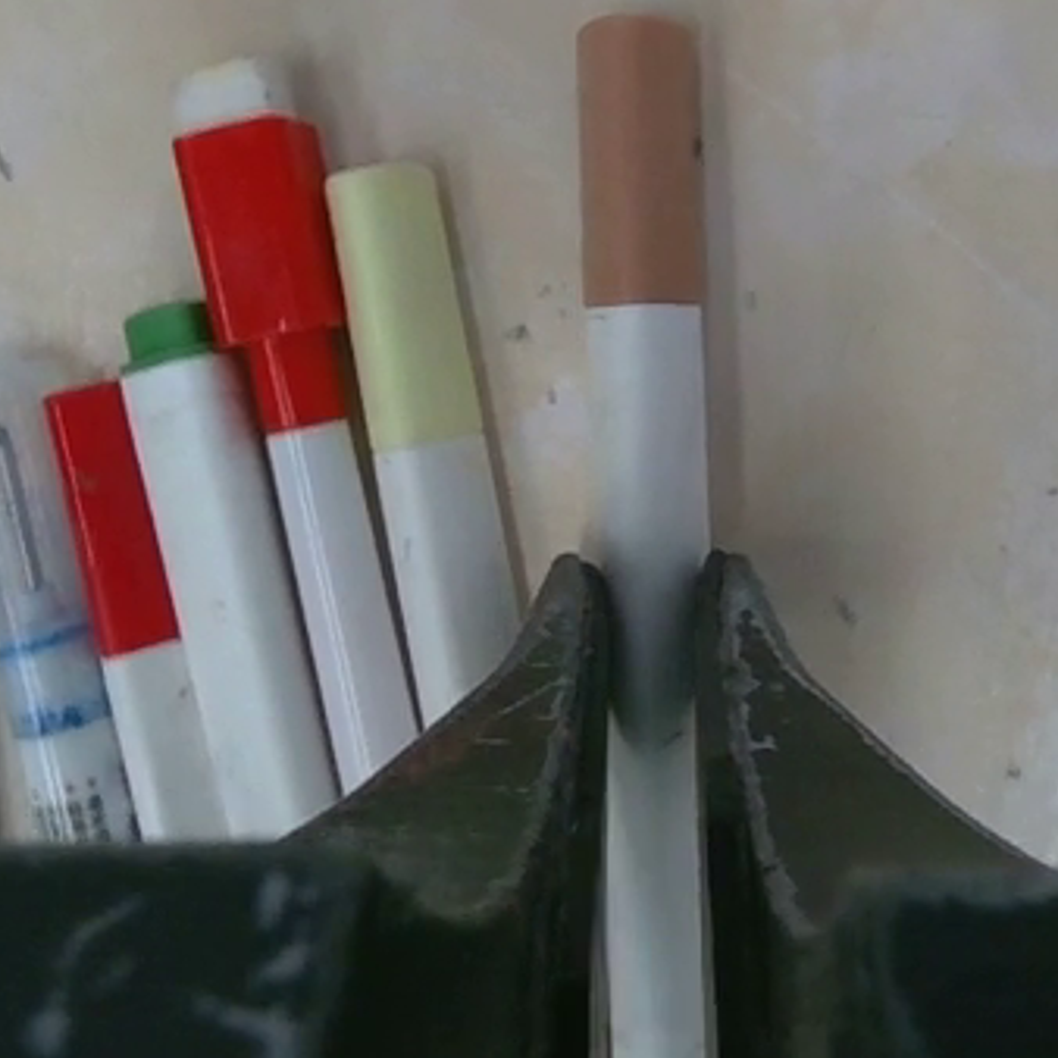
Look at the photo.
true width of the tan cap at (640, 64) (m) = 0.012
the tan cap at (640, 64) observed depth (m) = 0.143
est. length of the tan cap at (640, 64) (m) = 0.030
